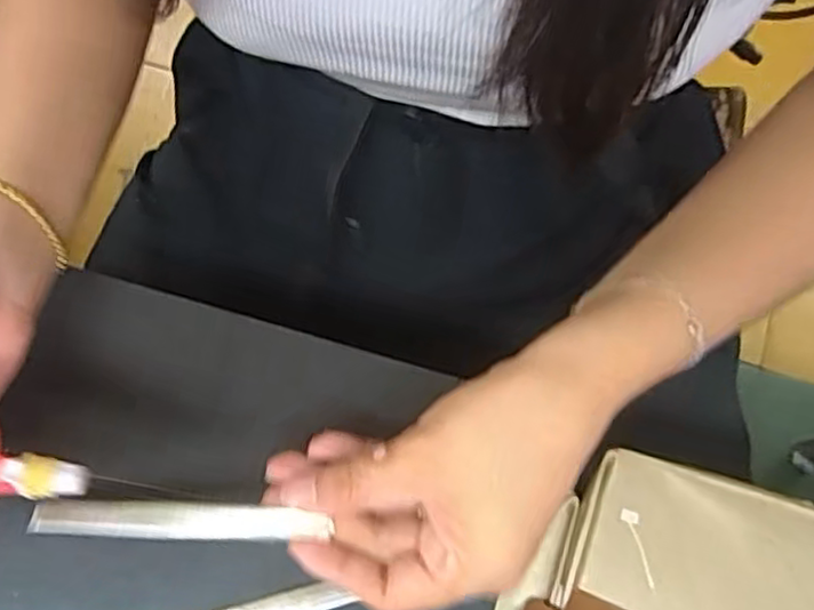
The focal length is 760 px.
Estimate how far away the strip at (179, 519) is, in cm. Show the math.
Edges: (32, 515), (333, 526)
Real size ≈ 11.9 cm
Size in the image = sqrt((333 - 32)^2 + (526 - 515)^2) = 301 px
Distance from the camera = focal length * real size / size in the image = 760 * 11.9 / 301 = 30.0 cm
